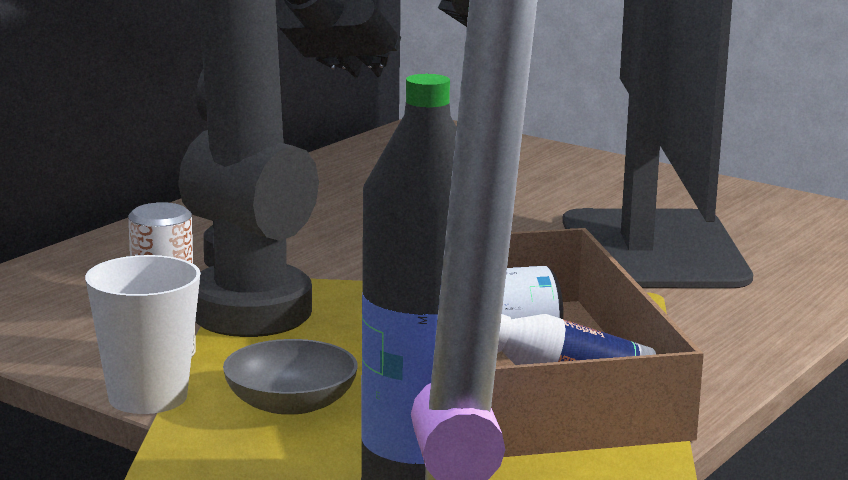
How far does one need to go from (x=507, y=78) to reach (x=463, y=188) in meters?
0.076

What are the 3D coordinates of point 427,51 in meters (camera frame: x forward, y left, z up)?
(4.518, -0.009, 0.502)

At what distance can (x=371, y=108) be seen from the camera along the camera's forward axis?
223.6cm

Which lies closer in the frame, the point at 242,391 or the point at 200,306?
the point at 242,391

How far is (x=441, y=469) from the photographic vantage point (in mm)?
1110

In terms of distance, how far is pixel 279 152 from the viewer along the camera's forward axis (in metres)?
1.484

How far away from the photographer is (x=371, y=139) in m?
2.135

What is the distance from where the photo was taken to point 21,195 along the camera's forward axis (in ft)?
5.754

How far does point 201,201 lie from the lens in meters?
1.516

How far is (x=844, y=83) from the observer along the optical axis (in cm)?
421.3

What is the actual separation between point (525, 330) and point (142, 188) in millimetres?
693

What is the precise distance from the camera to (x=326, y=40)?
1.904 meters

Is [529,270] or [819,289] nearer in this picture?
[529,270]

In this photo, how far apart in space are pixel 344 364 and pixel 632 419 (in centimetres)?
24.8

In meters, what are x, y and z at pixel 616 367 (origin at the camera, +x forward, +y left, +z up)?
(1.306, -0.148, -0.098)

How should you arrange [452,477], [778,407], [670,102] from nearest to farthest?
[452,477], [778,407], [670,102]

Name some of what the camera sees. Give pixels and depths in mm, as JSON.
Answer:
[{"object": "monitor", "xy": [689, 138], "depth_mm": 1560}, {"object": "cup", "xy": [145, 329], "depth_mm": 1337}]

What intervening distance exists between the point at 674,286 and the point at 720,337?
12.3 cm
